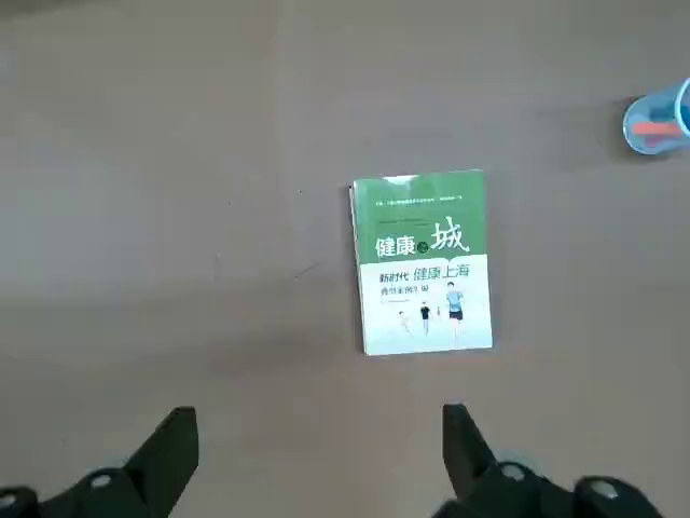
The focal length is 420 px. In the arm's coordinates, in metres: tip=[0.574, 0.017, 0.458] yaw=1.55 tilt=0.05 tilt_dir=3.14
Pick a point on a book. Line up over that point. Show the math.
Book: at (421, 223)
Where the gripper would land: (342, 278)
Gap right in the image: about 0.106 m
Gap up in the image: about 0.076 m
Image right, in the arm's axes = (cos(yaw), sin(yaw)) = (cos(1.55), sin(1.55)) = (0.021, 1.000)
Image up, in the arm's axes = (-sin(yaw), cos(yaw)) = (-1.000, 0.021)
Move = gap right * image right + gap up * image up = 0.106 * (0.021, 1.000) + 0.076 * (-1.000, 0.021) = (-0.074, 0.108) m
Target = tip + move = (0.574, 0.017) + (-0.074, 0.108) = (0.500, 0.125) m
Distance to move = sqrt((-0.074)^2 + 0.108^2) = 0.131 m
Already lined up (within 0.02 m)? 0.131 >= 0.02, so no
